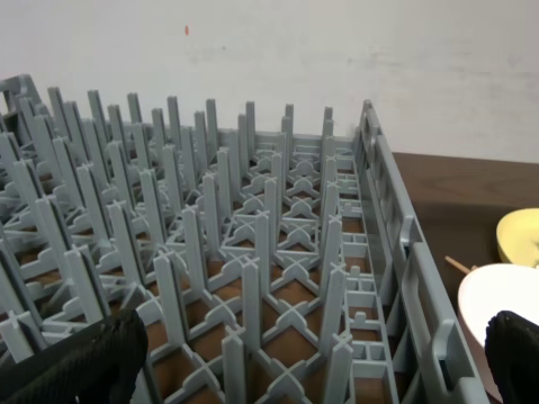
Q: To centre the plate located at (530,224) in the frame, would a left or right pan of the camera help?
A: Right.
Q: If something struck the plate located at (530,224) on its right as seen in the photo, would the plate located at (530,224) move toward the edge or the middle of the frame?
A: The middle.
